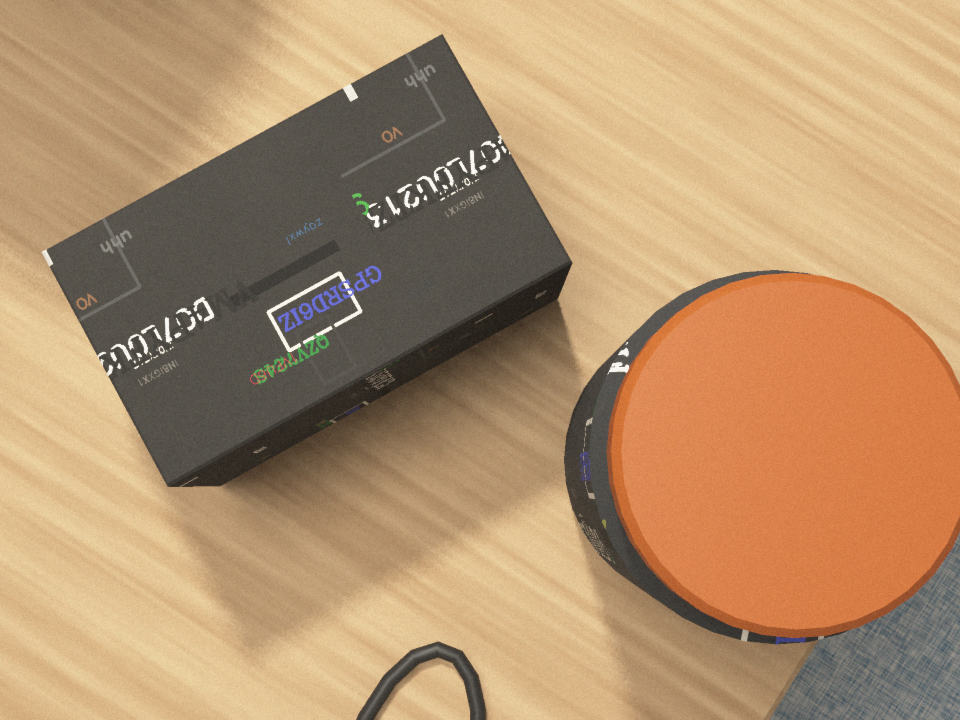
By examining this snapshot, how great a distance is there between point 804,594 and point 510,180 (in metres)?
0.13

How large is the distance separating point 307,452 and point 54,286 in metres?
0.09

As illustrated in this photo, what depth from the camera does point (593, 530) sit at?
36.1 cm

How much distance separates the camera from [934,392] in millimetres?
298

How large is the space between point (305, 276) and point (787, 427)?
127mm

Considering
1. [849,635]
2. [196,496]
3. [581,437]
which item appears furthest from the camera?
[849,635]

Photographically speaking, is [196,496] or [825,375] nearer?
[825,375]

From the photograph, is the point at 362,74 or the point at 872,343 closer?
the point at 872,343

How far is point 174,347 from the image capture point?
354mm

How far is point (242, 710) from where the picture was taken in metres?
0.42

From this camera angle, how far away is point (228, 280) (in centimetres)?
35.5

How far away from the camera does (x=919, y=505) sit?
0.30 metres

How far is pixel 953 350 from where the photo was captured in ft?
1.40

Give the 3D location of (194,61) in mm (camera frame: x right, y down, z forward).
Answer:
(-87, -91, 434)

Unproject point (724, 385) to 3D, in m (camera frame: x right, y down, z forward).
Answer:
(0.051, 0.005, 0.299)

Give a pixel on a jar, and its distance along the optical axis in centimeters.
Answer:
[771,457], 29.7 centimeters

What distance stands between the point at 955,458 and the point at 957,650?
839mm

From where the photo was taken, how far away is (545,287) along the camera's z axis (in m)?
0.38
